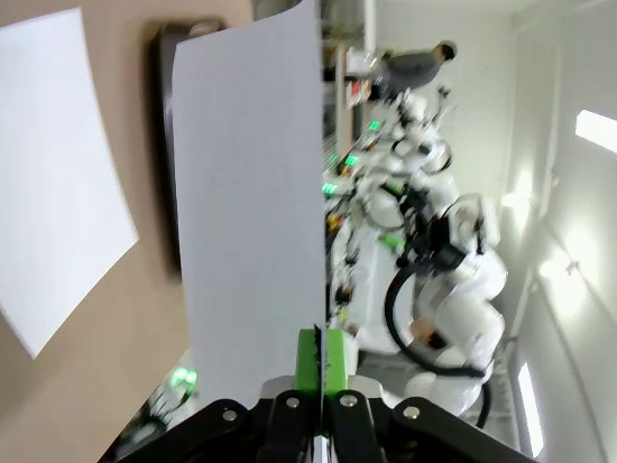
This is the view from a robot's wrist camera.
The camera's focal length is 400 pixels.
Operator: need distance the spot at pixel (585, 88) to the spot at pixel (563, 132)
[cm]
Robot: The vector from the spot at pixel (585, 88) to the spot at pixel (563, 132) has a length of 56.6 cm.
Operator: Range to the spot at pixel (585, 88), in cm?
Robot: Seen from the camera, the spot at pixel (585, 88) lies at a depth of 258.4 cm.
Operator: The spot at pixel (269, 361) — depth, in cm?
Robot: Seen from the camera, the spot at pixel (269, 361) lies at a depth of 18.9 cm.
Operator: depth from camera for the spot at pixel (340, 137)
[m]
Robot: Relative to the camera, the spot at pixel (340, 137) sits at a depth of 2.150 m.
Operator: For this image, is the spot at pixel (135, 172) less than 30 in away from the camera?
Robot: yes
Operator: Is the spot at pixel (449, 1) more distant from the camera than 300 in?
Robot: no
